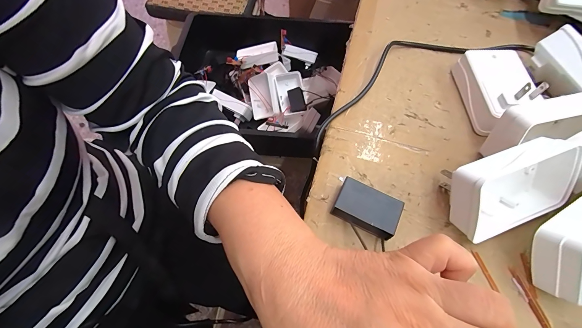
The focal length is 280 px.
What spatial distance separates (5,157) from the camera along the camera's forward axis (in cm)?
17.8

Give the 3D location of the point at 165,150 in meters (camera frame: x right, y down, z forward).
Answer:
(-0.099, -0.010, 0.218)

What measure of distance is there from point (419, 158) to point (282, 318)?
183 millimetres

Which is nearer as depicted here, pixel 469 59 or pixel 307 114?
pixel 469 59

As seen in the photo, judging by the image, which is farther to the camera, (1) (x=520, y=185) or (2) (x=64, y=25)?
(1) (x=520, y=185)

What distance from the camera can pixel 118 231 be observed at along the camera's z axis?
1.003ft

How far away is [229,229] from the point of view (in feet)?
0.560

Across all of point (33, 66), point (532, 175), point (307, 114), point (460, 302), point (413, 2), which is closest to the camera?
point (460, 302)

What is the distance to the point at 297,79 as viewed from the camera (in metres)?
0.593

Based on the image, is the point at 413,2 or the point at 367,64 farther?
the point at 413,2

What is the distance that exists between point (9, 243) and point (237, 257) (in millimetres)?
162

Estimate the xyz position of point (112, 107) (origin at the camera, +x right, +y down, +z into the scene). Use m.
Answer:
(-0.141, -0.044, 0.218)

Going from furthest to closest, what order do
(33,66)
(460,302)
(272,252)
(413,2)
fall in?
(413,2)
(33,66)
(272,252)
(460,302)

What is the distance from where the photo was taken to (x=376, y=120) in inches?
10.54

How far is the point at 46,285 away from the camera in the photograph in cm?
25.5

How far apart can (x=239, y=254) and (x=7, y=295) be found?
22.6 centimetres

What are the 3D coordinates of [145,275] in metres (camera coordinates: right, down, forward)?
(-0.179, 0.136, 0.341)

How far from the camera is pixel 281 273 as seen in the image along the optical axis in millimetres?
147

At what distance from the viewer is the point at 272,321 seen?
0.138 metres

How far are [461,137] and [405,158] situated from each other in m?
0.064

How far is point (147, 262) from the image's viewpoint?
0.340 metres

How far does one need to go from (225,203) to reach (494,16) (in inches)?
15.85

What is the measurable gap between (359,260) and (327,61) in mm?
617
